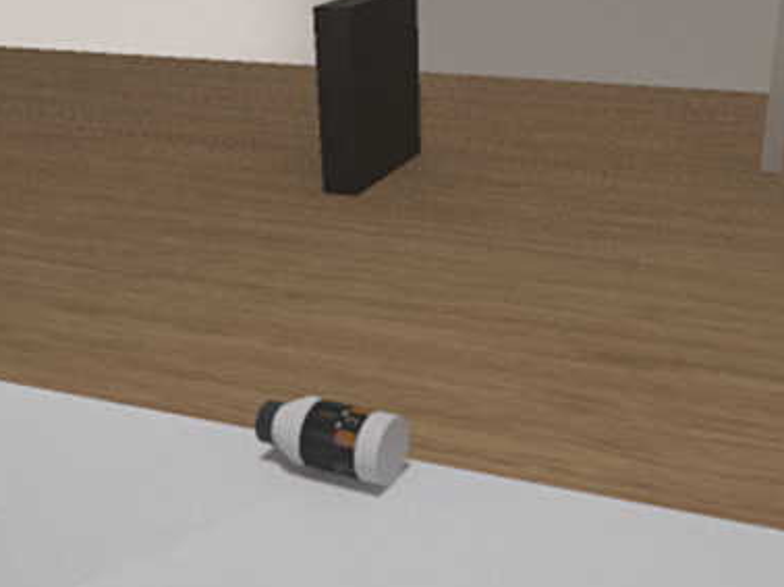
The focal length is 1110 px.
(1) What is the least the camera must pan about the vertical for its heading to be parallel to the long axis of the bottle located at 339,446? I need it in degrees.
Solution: 61°.
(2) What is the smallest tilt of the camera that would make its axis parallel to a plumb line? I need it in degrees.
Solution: 68°.
